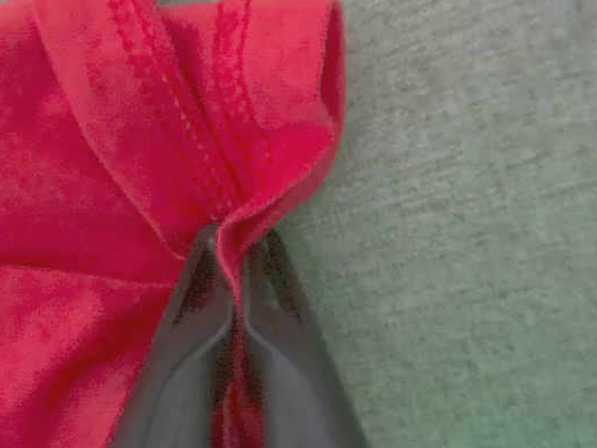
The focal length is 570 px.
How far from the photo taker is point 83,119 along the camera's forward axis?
0.283 feet

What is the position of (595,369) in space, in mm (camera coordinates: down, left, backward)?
(22, -45, -93)

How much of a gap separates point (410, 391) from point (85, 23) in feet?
0.256

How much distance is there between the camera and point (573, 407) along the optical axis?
9.3 centimetres

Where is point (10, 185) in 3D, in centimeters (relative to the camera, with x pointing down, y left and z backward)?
(-0.6, 4.9, -9.2)

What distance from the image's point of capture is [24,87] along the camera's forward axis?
89 millimetres

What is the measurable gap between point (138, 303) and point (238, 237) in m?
0.022

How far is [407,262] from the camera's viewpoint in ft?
0.308

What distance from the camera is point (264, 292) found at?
3.31 inches

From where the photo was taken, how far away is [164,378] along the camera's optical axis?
2.74 inches

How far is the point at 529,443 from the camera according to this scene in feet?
0.311

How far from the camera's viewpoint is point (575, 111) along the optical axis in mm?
90

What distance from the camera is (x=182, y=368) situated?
72mm

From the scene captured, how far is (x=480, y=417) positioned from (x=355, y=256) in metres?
0.031

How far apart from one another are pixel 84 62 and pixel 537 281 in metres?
0.078

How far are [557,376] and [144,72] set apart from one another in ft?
0.258

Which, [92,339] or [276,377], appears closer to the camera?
[276,377]

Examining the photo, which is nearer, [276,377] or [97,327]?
[276,377]

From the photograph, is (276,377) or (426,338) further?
(426,338)

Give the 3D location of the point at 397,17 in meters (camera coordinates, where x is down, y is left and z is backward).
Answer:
(-0.034, -0.016, -0.091)

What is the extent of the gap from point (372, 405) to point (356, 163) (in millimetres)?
39
